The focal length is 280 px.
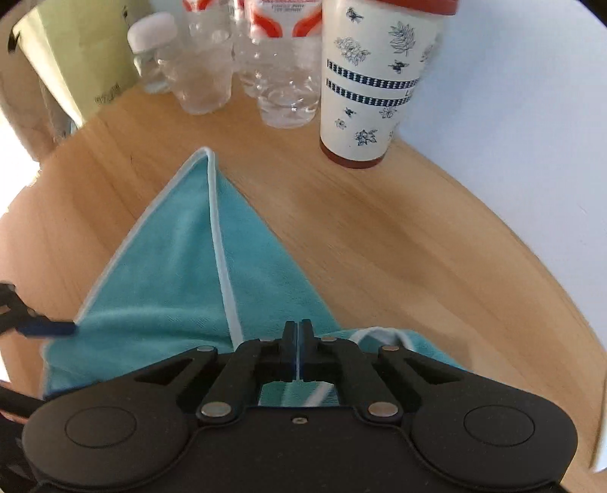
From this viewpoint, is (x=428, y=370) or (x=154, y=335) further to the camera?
(x=154, y=335)

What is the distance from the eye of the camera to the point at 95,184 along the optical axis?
0.25 metres

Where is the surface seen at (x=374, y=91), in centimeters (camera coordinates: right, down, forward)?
(5.0, -11.7, 15.7)

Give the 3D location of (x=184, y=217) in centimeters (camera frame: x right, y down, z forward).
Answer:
(-10.2, -4.1, 22.7)

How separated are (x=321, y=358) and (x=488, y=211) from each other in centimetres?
24.7

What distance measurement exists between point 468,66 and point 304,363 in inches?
9.30

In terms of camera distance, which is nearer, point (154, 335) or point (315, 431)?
point (315, 431)

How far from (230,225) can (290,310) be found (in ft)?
0.28

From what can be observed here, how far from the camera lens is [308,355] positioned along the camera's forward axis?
0.315 ft

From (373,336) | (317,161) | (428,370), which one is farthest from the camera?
(317,161)

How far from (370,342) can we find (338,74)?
189 mm

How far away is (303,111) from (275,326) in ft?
0.71

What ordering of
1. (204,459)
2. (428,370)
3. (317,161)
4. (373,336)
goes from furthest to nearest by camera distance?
(317,161), (373,336), (428,370), (204,459)

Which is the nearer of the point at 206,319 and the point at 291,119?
the point at 206,319

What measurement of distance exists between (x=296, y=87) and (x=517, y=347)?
33.0 centimetres

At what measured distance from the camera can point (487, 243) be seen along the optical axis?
221 millimetres

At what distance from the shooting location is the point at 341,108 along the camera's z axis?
0.598ft

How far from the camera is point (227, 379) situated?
0.228ft

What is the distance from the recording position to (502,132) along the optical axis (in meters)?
0.17

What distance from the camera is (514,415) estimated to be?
0.04 m

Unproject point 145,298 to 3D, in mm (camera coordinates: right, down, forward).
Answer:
(-126, 28, 200)

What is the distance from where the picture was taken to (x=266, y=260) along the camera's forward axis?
0.21 m

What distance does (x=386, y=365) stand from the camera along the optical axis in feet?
0.27
